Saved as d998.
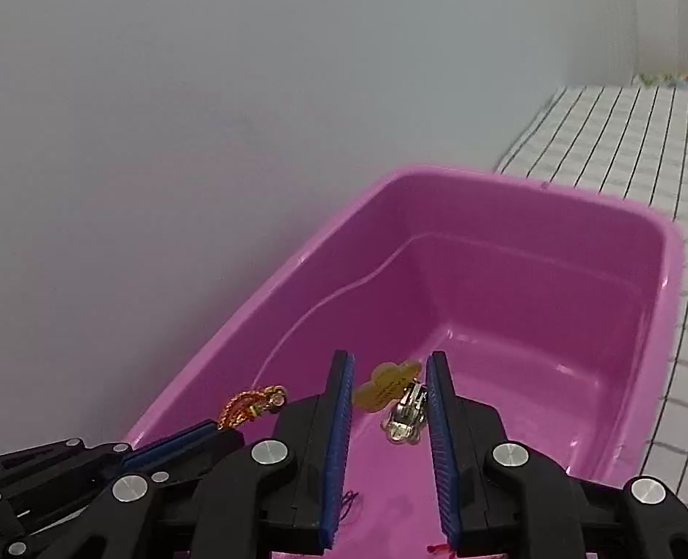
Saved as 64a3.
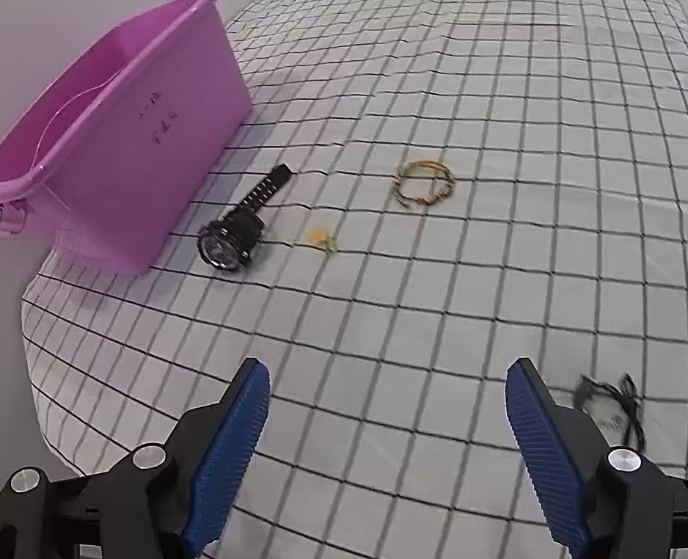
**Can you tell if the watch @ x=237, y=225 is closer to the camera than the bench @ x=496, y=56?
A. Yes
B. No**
A. Yes

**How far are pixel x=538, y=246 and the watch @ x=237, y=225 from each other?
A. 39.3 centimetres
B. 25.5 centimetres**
B. 25.5 centimetres

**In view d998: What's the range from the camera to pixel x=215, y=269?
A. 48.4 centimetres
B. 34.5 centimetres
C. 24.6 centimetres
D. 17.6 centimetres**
B. 34.5 centimetres

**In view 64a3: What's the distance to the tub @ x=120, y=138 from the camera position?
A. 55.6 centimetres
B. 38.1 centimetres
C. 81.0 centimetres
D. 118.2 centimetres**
B. 38.1 centimetres

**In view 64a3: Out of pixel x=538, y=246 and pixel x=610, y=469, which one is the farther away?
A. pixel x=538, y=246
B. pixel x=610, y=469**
A. pixel x=538, y=246

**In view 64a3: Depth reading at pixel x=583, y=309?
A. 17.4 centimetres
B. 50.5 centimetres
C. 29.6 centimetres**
C. 29.6 centimetres

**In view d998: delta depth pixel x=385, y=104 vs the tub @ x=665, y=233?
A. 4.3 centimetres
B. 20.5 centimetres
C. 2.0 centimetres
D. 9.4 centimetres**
B. 20.5 centimetres

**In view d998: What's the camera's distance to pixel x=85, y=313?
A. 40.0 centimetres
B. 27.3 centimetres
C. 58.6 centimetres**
B. 27.3 centimetres

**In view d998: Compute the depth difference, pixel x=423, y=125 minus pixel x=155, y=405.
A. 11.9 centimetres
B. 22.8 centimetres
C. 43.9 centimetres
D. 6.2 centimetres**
B. 22.8 centimetres

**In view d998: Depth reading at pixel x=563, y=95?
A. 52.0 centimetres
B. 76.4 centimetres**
B. 76.4 centimetres

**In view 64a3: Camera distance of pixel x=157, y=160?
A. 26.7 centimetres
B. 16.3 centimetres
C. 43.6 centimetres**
C. 43.6 centimetres

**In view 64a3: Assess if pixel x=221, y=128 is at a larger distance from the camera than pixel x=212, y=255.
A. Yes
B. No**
A. Yes

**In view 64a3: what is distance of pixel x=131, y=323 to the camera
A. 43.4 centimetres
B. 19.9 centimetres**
A. 43.4 centimetres

